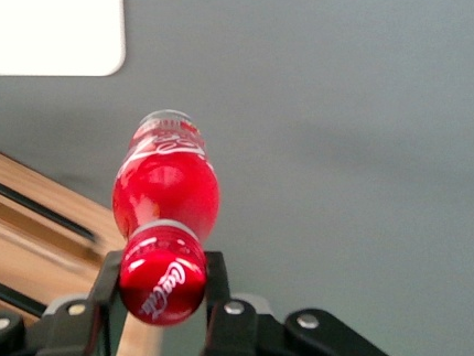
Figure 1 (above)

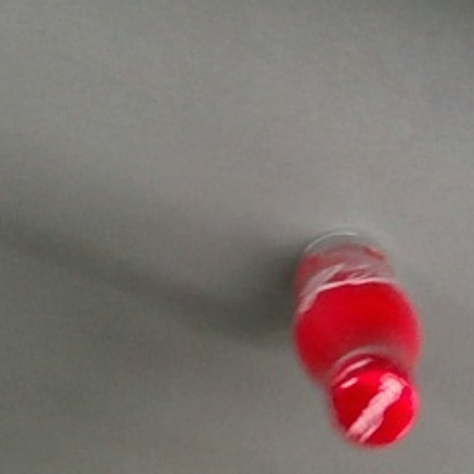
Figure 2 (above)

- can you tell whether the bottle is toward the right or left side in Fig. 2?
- Right
